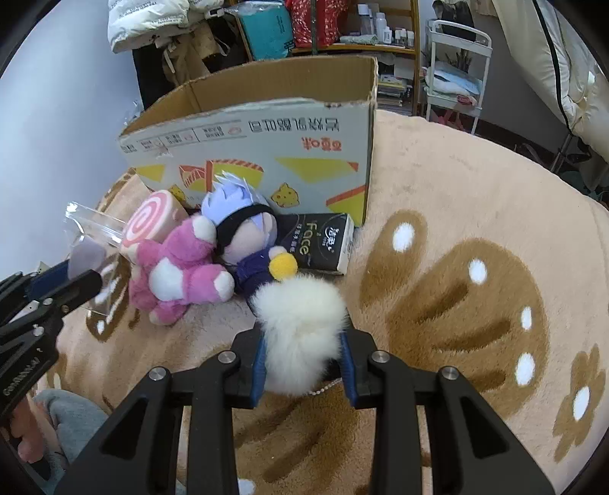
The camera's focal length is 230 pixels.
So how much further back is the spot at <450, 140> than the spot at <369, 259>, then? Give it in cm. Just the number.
6.7
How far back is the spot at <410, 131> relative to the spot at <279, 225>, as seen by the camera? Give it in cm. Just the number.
7.2
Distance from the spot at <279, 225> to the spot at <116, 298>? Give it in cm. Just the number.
22.0
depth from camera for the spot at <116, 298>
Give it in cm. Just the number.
21.3
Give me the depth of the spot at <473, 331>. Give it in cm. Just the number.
13.6
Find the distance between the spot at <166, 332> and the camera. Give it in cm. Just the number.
18.0
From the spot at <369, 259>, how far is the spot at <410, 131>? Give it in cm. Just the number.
21.1
